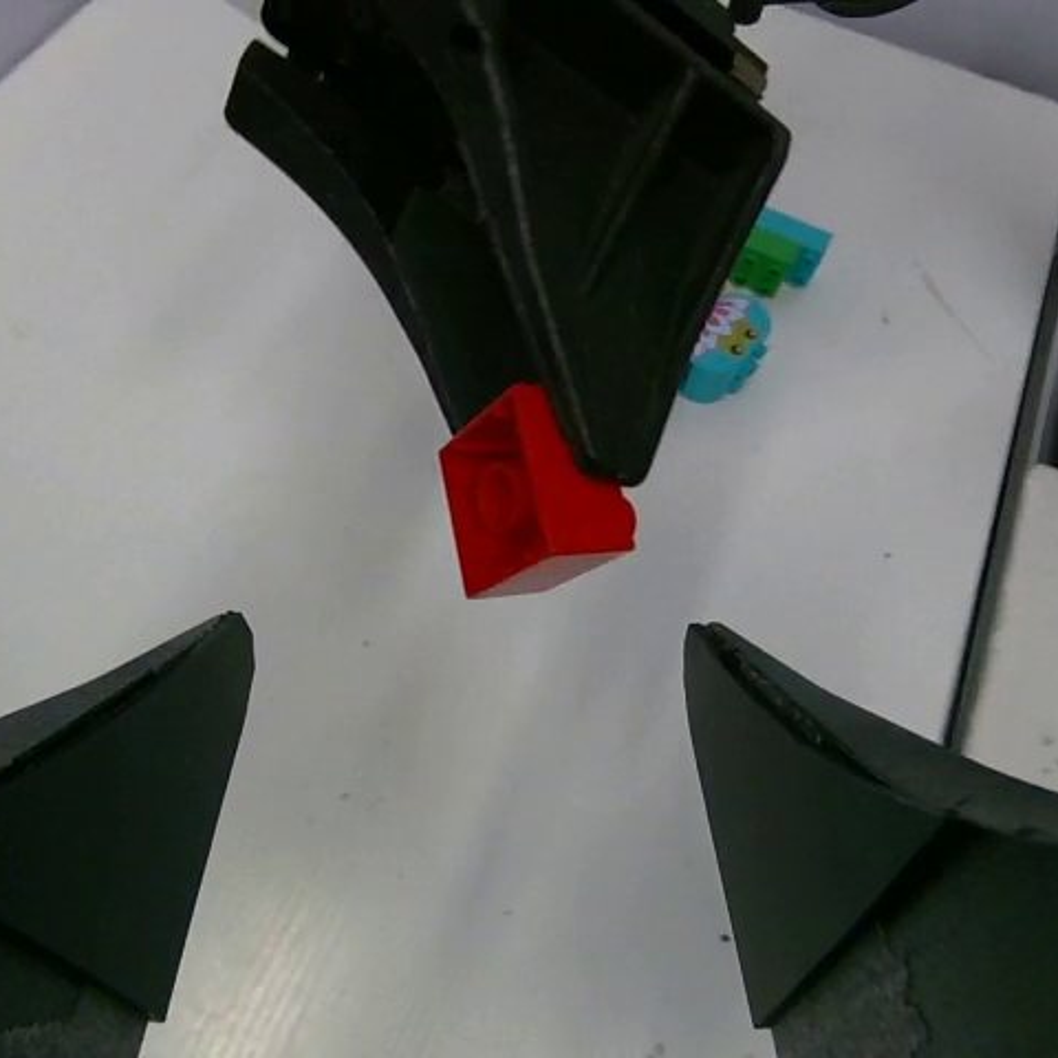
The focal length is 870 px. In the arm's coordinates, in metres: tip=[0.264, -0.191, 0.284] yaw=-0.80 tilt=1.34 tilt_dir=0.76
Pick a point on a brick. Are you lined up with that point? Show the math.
Brick: pixel (530, 490)
Going straight down, the gripper lands at: (466, 839)
Gap right in the image ≈ 0.011 m
Gap up in the image ≈ 0.026 m
Image right, in the arm's axes = (cos(yaw), sin(yaw)) = (cos(-0.80), sin(-0.80)) = (0.697, -0.717)
Image up, in the arm's axes = (-sin(yaw), cos(yaw)) = (0.717, 0.697)
Move = gap right * image right + gap up * image up = 0.011 * (0.697, -0.717) + 0.026 * (0.717, 0.697) = (0.026, 0.010) m
Goal = tip + move = (0.264, -0.191) + (0.026, 0.010) = (0.290, -0.181) m
Length of the move = sqrt(0.026^2 + 0.010^2) = 0.028 m
Lined up (within 0.02 m)? 0.028 >= 0.02, so no
